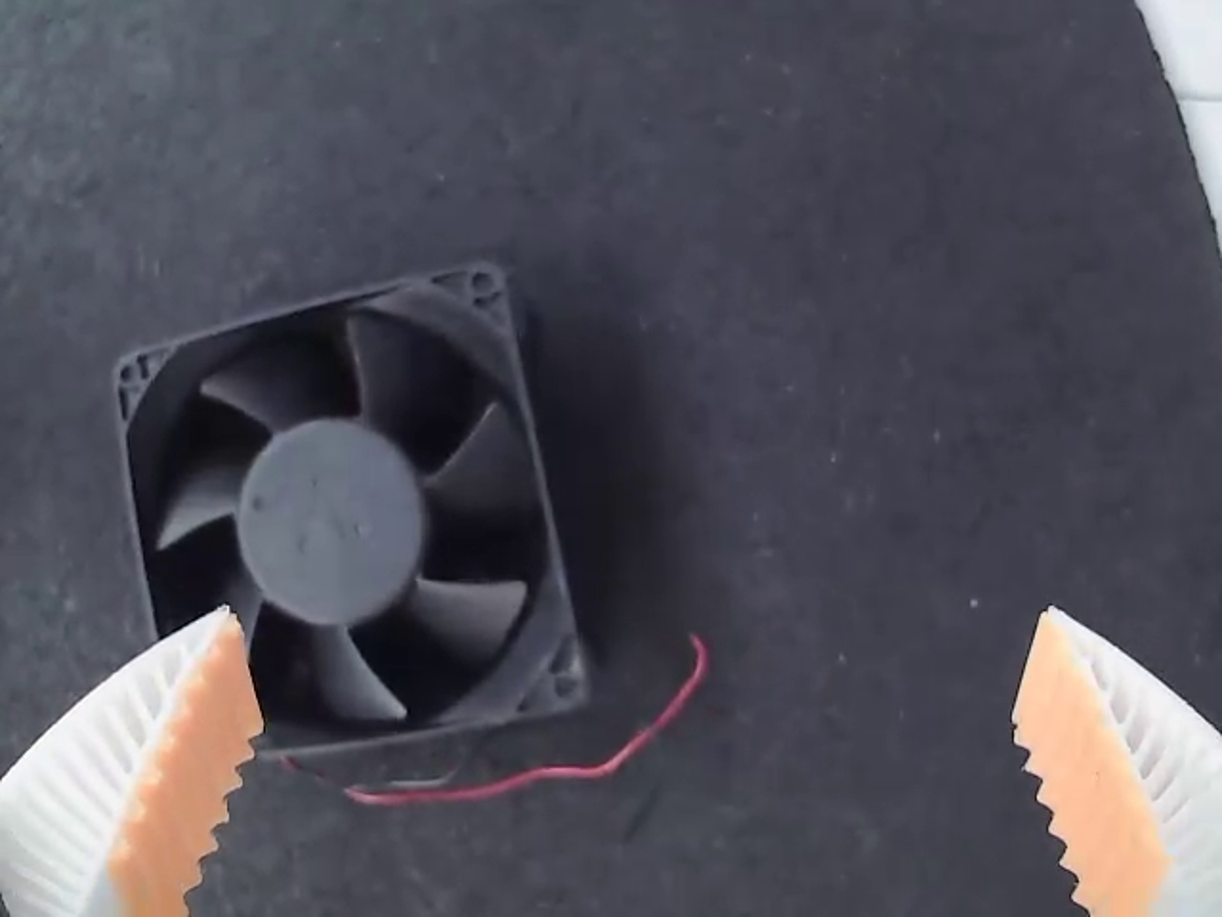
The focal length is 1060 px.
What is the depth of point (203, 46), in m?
0.25
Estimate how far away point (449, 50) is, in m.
0.25
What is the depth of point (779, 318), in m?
0.24
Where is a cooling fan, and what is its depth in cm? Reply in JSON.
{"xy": [337, 469], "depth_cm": 20.9}
